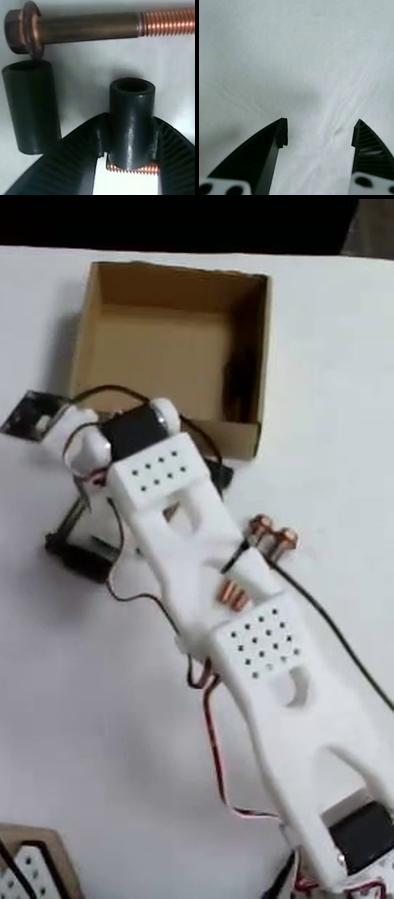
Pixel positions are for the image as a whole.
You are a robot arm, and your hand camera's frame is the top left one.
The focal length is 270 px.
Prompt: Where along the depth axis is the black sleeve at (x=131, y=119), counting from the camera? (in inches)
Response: Approximately 4.6 inches.

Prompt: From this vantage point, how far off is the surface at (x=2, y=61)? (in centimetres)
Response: I'd say 13.0 centimetres.

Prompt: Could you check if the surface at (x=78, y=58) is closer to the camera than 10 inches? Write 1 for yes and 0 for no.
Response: 1

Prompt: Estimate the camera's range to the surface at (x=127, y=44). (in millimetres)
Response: The surface at (x=127, y=44) sits about 121 millimetres away.

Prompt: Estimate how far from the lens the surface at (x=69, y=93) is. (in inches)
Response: About 5.4 inches.

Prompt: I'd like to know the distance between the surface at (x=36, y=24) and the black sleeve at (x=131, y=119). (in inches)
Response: Looks like 2.1 inches.

